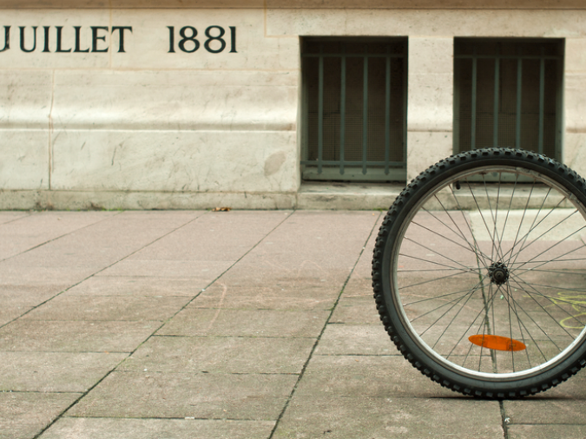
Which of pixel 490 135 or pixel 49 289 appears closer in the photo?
pixel 49 289

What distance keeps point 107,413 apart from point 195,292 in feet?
7.26

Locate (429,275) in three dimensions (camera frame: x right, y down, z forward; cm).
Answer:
(94, 39, 589)

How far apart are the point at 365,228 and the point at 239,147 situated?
7.50ft

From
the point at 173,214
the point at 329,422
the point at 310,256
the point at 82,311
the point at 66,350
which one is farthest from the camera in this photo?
the point at 173,214

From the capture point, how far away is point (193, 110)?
10020mm

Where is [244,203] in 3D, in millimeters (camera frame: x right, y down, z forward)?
(-562, -186, 10012)

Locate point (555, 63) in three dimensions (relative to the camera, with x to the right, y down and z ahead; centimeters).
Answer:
(329, -196, 1059)

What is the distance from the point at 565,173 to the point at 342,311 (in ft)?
6.57

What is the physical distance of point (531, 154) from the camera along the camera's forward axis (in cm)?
320

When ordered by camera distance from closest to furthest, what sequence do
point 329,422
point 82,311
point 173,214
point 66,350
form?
1. point 329,422
2. point 66,350
3. point 82,311
4. point 173,214

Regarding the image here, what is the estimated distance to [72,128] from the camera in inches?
400

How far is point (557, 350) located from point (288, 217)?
5.50m

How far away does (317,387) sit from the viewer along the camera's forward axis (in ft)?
11.5

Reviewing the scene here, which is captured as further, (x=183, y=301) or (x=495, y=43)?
(x=495, y=43)

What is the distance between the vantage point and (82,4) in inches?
399

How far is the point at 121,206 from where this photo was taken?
33.4 ft

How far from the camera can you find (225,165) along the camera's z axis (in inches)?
393

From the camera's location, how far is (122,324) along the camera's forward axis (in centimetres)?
466

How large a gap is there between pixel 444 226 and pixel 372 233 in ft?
2.54

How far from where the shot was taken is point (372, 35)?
388 inches

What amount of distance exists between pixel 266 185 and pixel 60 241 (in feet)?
9.41

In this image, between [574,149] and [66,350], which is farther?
[574,149]
